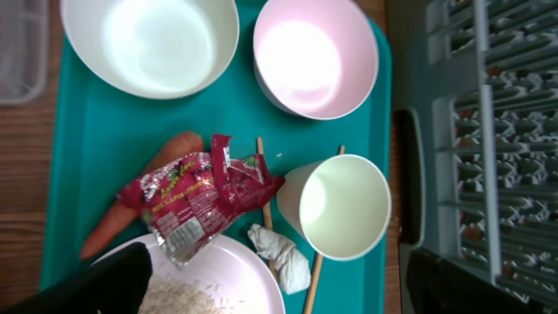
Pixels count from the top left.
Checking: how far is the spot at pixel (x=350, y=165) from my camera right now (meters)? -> approx. 0.220 m
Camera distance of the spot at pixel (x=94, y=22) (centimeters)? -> approx. 20.3 cm
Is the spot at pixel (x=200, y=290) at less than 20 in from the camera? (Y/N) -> Y
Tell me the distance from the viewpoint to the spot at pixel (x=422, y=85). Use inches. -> approx. 11.5 in
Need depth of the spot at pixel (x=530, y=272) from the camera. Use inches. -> approx. 12.8 in
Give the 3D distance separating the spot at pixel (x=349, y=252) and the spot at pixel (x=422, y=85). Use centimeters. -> approx. 19.3 cm
